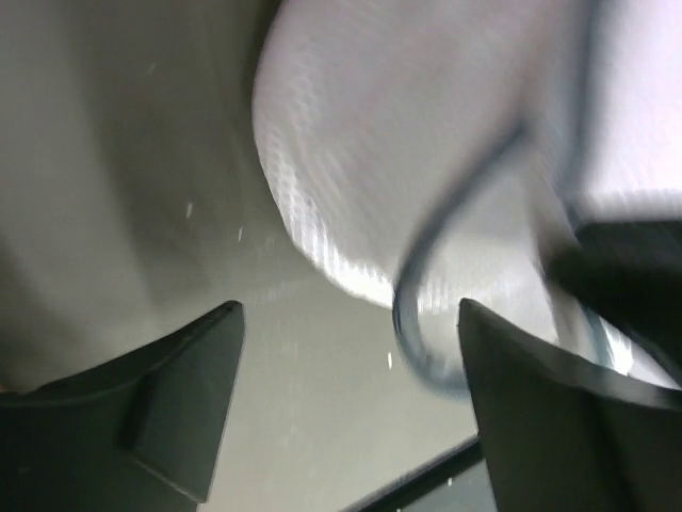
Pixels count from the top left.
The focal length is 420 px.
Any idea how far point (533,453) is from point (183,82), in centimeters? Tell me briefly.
Between point (533,453) and point (183,82), the distance is 13.7 centimeters.
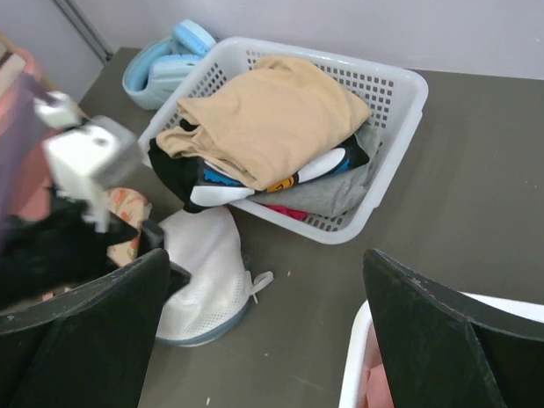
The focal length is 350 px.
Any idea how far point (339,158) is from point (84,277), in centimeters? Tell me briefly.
Between point (339,158) and point (84,277), the distance is 32.2 centimeters.
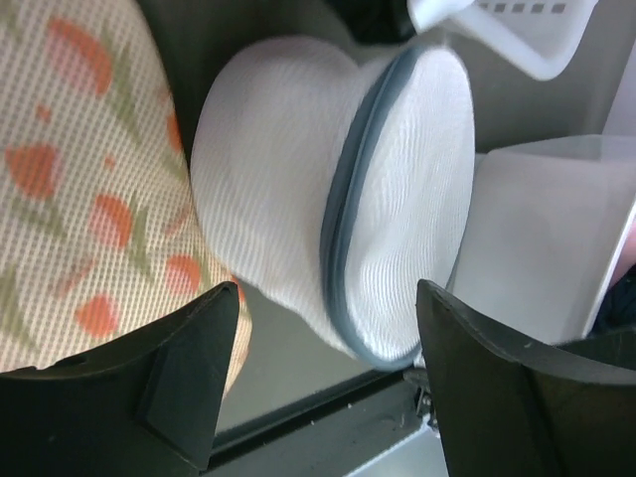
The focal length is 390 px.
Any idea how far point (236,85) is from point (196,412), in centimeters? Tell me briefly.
Between point (236,85) and point (196,412), the distance is 15.1 centimeters.
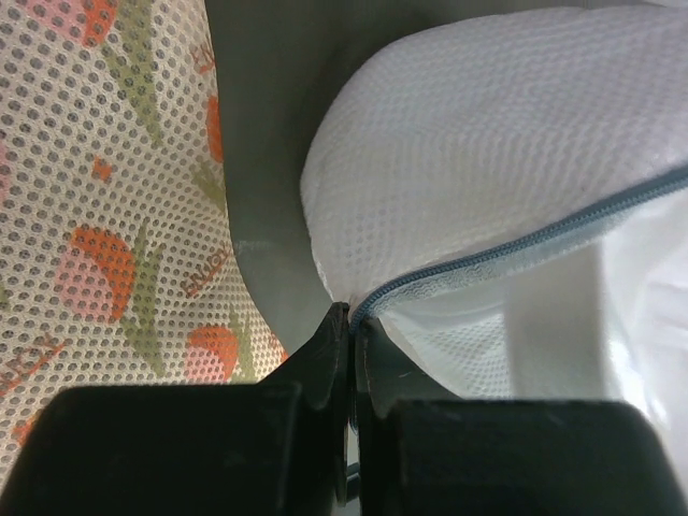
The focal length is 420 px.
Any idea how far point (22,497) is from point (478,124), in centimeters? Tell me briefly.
Between point (22,497) and point (478,124), the distance is 12.9 centimeters.
